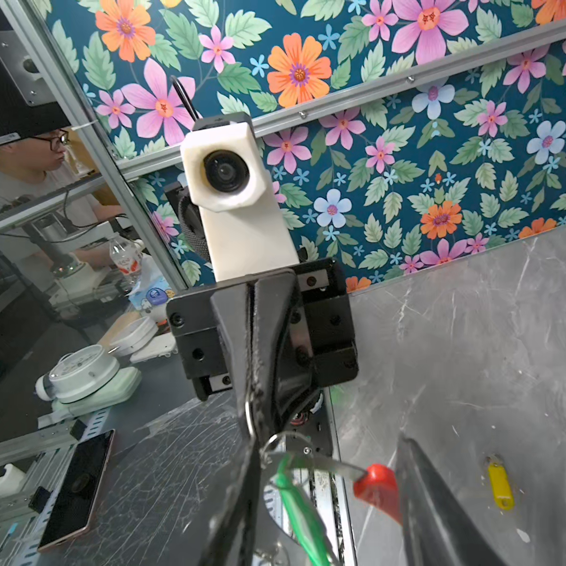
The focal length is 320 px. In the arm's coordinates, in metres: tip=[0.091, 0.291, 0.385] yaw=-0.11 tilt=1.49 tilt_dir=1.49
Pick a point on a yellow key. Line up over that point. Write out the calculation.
Yellow key: at (500, 485)
Where the gripper would land: below the image
Error right in the image ≈ 0.129 m
Error up in the image ≈ 0.147 m
Image right, in the arm's axes = (cos(yaw), sin(yaw)) = (cos(-0.11), sin(-0.11)) = (0.994, -0.110)
Image up, in the arm's axes = (-sin(yaw), cos(yaw)) = (0.110, 0.994)
Move = error right × image right + error up × image up = 0.129 × (0.994, -0.110) + 0.147 × (0.110, 0.994) = (0.144, 0.132) m
Target = tip + move = (0.091, 0.291) + (0.144, 0.132) = (0.235, 0.423) m
Length of the move = √(0.144² + 0.132²) = 0.195 m
Lined up before moving (within 0.02 m)? 0.195 ≥ 0.02, so no
